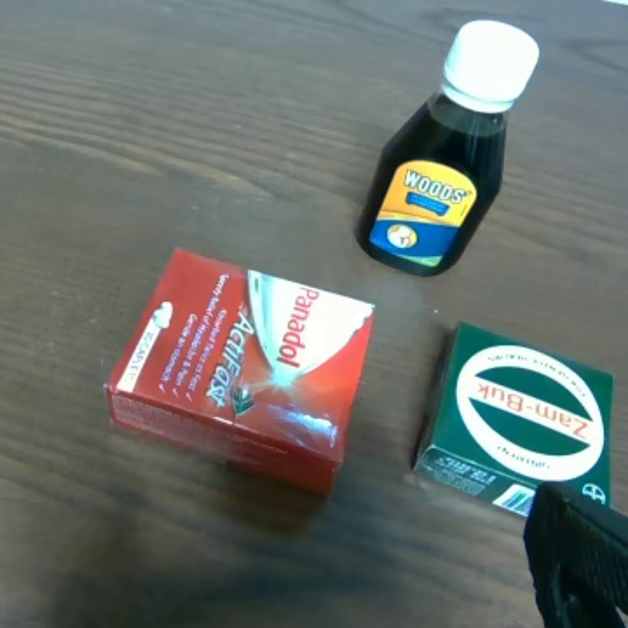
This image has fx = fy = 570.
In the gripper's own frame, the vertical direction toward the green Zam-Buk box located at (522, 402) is down.
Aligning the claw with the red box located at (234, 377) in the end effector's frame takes 3 millimeters to the left and 38 millimeters down.
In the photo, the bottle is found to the right of the gripper.
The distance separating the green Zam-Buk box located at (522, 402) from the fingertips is 160 millimeters.
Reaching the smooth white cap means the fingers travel 90 millimeters to the right, 68 millimeters up and 154 millimeters forward.
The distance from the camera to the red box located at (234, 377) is 204 millimeters.
